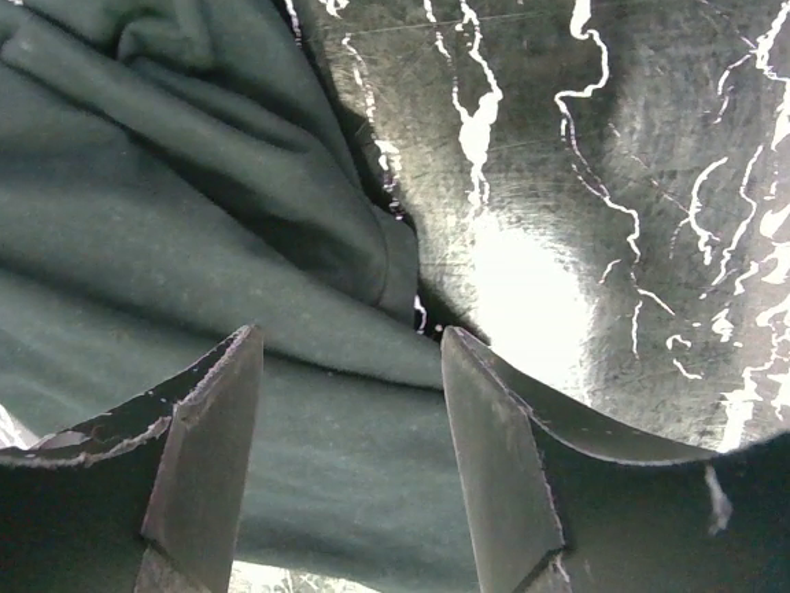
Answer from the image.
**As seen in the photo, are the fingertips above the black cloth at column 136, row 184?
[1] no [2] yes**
1

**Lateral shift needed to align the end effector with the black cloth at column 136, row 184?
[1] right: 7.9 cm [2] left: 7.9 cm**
2

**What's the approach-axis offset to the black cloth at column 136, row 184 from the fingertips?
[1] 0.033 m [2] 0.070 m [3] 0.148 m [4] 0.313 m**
2

